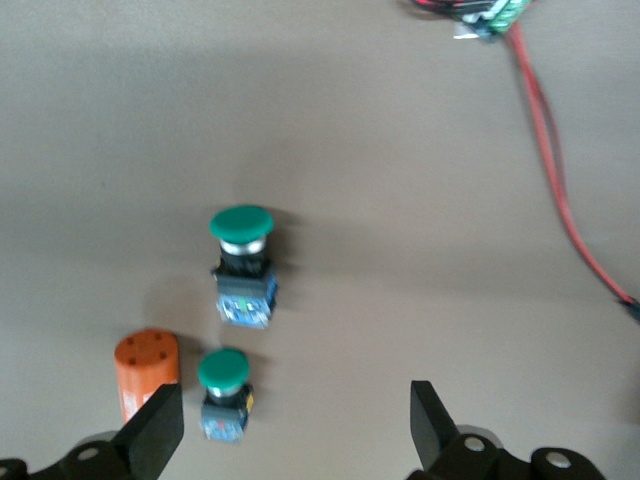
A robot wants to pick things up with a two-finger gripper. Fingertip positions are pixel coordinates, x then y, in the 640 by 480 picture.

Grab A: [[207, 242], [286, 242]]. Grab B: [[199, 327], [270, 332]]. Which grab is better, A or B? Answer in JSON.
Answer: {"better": "A", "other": "misses"}

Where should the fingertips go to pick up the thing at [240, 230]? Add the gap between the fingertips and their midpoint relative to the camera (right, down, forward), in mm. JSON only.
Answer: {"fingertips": [[206, 257], [290, 265]], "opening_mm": 60, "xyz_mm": [-52, 12, 267]}

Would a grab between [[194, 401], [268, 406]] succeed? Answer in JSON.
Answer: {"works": true}

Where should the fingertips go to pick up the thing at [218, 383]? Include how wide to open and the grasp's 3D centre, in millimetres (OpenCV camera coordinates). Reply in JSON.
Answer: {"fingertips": [[197, 384], [264, 394]], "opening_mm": 58, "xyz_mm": [-78, 123, 327]}

